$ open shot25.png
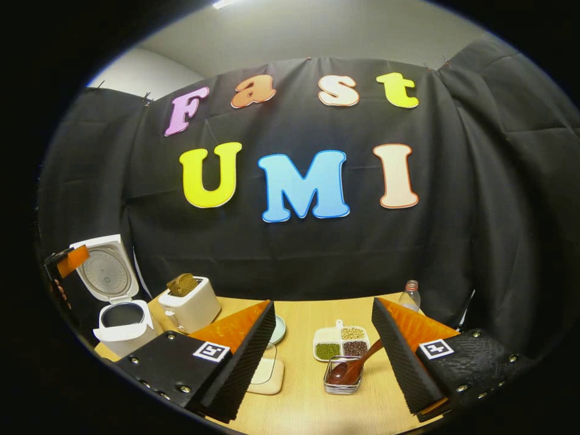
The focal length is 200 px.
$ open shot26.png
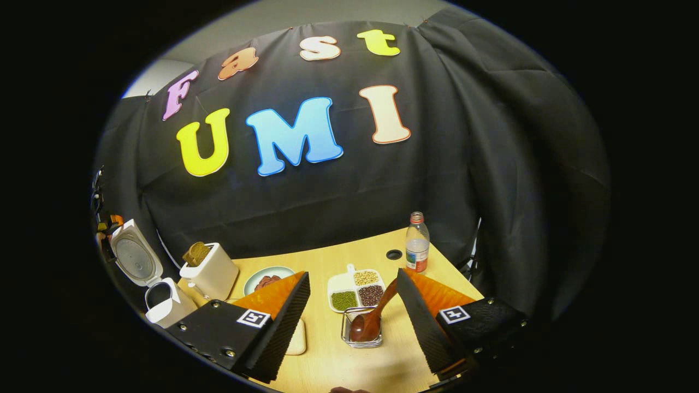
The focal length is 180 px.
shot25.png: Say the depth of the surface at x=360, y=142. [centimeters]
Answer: 73.3 centimeters
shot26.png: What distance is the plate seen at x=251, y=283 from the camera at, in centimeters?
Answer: 47.2 centimeters
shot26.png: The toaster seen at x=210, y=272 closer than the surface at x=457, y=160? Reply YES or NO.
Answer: YES
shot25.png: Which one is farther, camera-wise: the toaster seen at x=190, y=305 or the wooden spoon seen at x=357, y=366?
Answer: The toaster
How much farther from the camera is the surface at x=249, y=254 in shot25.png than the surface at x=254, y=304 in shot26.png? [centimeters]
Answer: 75.2 centimeters
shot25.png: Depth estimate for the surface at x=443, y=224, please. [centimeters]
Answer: 64.7 centimeters
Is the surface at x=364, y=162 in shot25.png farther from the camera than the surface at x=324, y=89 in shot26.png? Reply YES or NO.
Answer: YES
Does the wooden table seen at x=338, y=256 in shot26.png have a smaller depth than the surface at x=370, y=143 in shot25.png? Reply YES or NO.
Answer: YES
